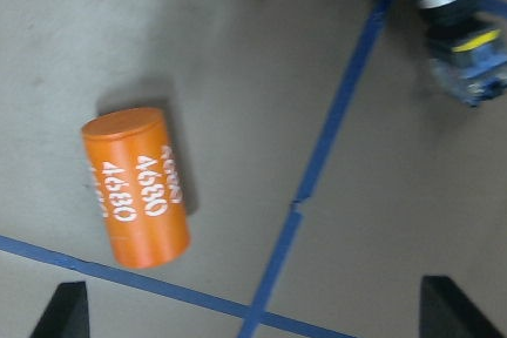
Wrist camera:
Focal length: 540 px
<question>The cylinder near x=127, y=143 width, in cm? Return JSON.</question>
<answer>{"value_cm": 4.6}</answer>
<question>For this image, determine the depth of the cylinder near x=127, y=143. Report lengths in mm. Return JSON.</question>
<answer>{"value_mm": 288}</answer>
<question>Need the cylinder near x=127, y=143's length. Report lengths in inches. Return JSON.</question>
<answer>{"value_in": 3.5}</answer>
